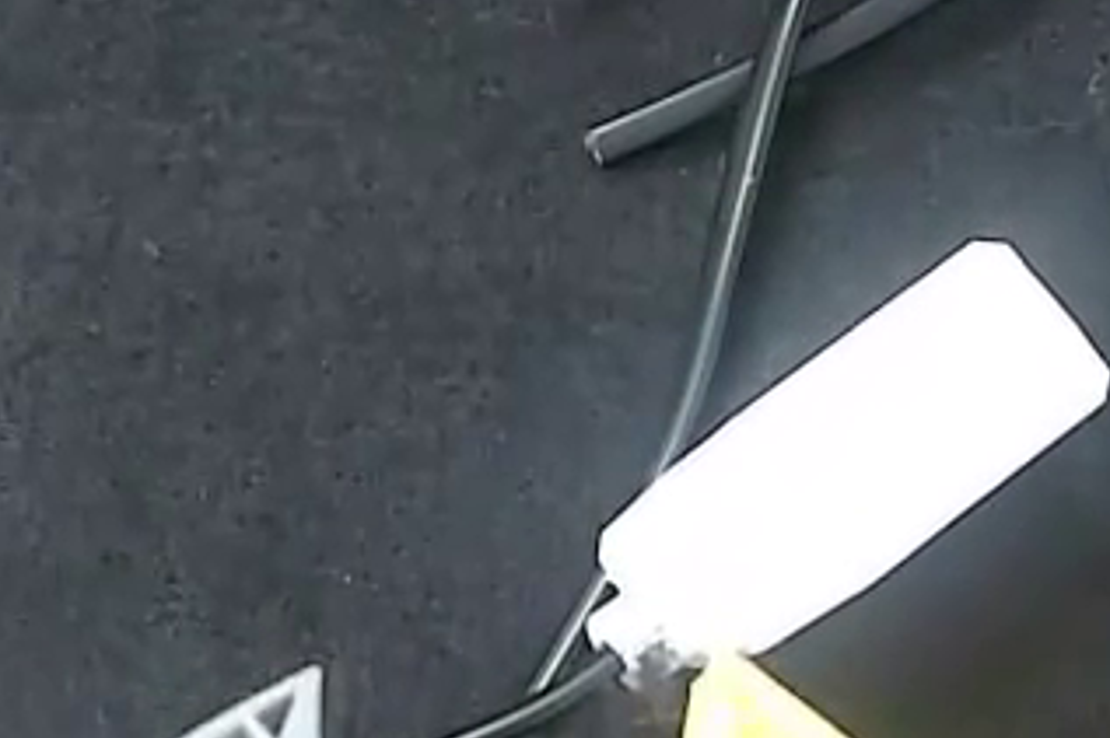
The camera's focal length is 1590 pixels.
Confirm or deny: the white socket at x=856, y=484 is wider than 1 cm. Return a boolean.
true
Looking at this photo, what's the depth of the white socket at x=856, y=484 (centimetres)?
15.8 cm.
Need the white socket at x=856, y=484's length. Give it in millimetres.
It's about 57 mm long.
